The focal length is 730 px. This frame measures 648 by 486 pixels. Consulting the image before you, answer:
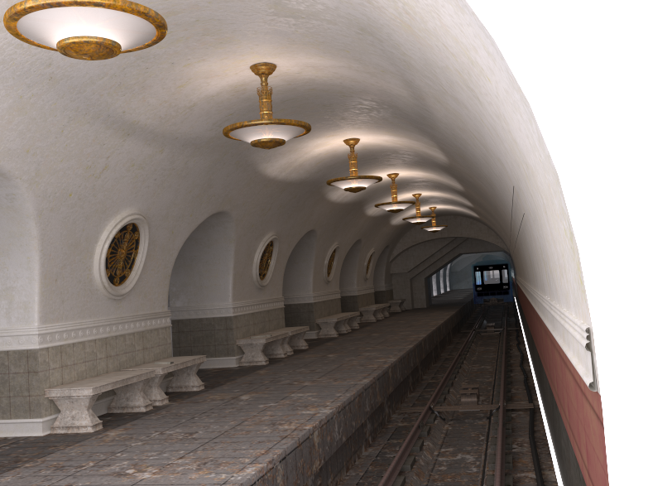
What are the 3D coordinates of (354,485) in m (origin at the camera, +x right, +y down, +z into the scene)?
(0.38, 2.99, 9.05)

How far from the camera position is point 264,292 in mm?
16177

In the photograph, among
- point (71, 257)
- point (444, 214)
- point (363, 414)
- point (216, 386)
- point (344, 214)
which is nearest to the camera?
point (71, 257)

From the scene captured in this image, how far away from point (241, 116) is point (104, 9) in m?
5.66

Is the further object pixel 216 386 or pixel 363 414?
pixel 216 386

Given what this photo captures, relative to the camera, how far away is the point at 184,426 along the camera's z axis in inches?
325

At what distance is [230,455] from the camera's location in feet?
21.8

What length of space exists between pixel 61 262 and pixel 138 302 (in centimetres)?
206

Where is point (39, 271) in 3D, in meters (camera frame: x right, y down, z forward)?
(-3.23, 0.33, 8.46)

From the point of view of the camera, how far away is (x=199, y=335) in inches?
568

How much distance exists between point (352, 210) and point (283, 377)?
30.6 feet

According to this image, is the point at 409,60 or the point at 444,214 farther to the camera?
the point at 444,214

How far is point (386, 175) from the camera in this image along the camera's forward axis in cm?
1784

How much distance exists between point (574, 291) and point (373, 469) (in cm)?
693

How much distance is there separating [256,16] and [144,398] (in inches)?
208

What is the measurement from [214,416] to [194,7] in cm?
473

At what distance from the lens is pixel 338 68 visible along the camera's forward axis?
27.2 ft

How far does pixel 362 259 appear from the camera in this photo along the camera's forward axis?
26.4 metres

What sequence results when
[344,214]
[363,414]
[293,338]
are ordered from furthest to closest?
[344,214], [293,338], [363,414]

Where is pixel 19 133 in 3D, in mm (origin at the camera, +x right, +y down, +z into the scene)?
(-2944, -1057, 7205)

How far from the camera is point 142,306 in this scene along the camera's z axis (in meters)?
10.9

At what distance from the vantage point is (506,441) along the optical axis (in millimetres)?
10383
